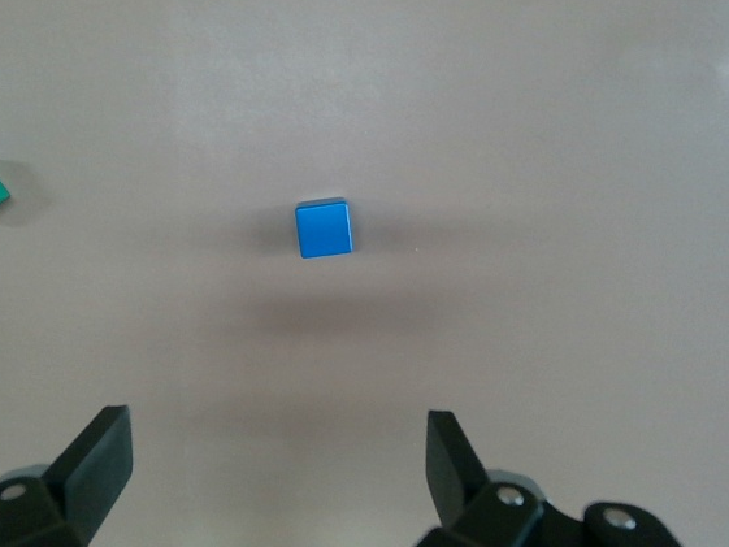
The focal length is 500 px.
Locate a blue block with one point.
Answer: (325, 230)
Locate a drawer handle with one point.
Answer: no drawer handle visible
